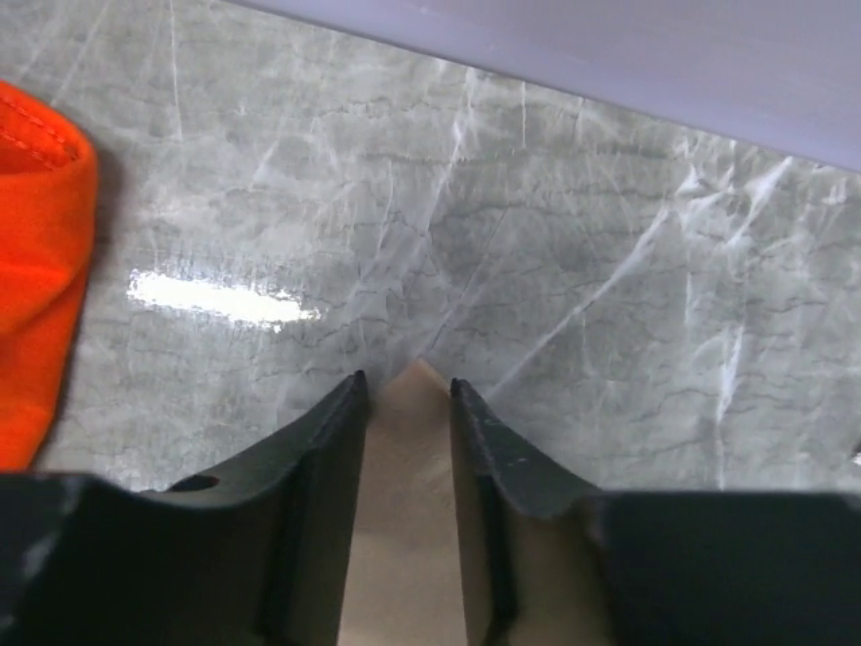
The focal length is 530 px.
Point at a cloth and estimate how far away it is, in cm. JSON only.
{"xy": [46, 155], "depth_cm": 13.2}
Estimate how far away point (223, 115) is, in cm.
14.4
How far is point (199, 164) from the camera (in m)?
0.14
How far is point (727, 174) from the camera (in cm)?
16.6
